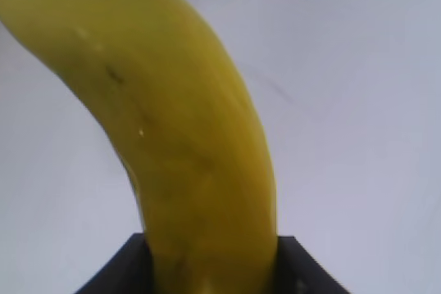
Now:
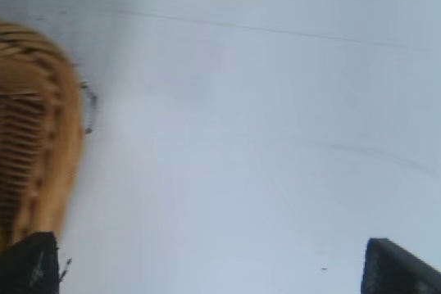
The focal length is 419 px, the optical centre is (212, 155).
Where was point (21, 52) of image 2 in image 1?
out of view
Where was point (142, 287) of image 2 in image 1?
[6, 135]
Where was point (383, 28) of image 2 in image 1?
out of view
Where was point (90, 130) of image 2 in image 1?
out of view
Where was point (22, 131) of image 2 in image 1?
out of view
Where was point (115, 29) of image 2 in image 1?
out of view
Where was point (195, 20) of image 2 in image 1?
out of view
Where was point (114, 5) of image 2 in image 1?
out of view
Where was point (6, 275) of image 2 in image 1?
on the gripper
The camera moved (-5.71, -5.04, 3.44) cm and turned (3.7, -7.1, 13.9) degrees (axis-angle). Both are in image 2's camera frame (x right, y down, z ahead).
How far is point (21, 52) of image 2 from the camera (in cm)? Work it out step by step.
Match in image 1: out of view, so can't triangulate
Depth by eye: about 18.9 cm
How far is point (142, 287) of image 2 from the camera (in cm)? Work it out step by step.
Match in image 1: (6, 135)
Lens distortion: small
With the camera's turn undone = (6, 135) rotated by (-3.7, 7.1, -13.9) degrees = (71, 204)
Shift in y = 204 - 287 = -83 px
Pixels from centre = 204 - 155 = 49 px
Depth = (focal length * move down - pixels from centre * move ahead) / shift = (419 * (-5.04) - 49 * 3.44) / (-83) = (-2111.76 - 168.56) / (-83) = -2280.32 / (-83) = 27.5 cm
